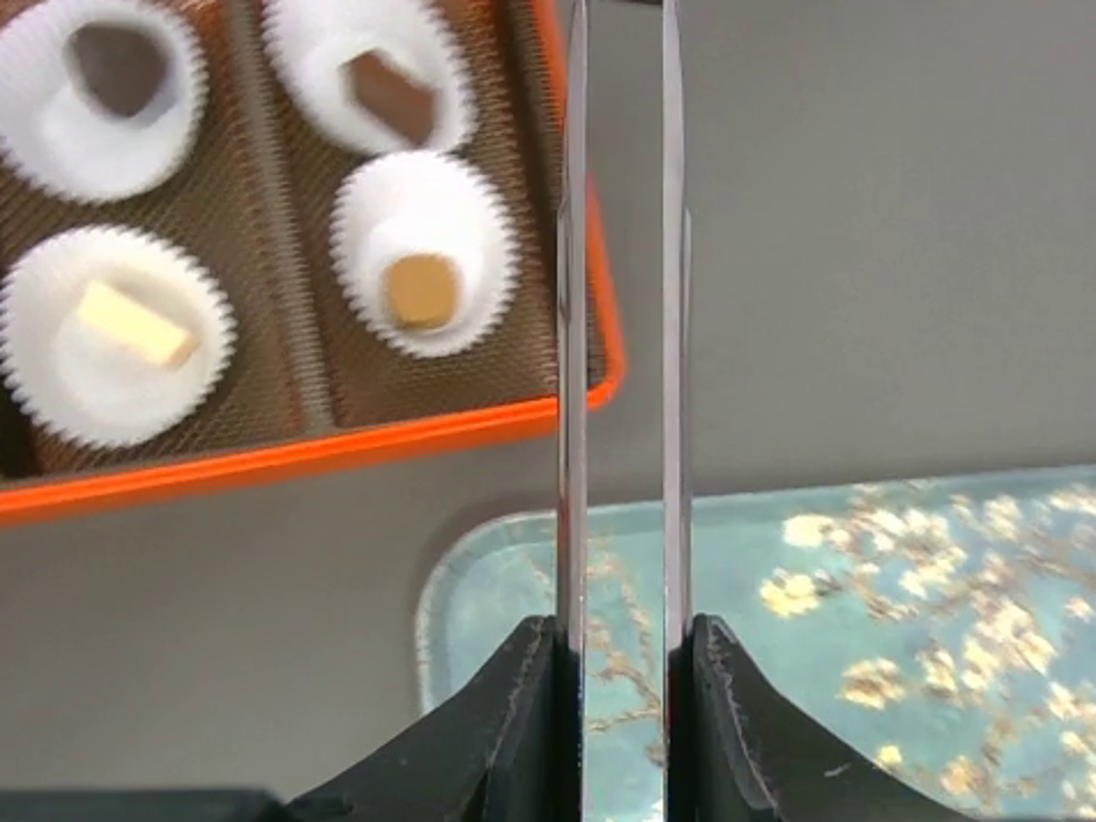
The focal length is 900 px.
Input: Is the strip of image to the left of the caramel square chocolate at x=383, y=90 wider than the strip to its right?
Output: No
Input: With the camera turning rightward, would whatever is at the centre of the current view leave the shot earlier or later than the blossom-patterned tray at x=1028, y=638?
Output: Earlier
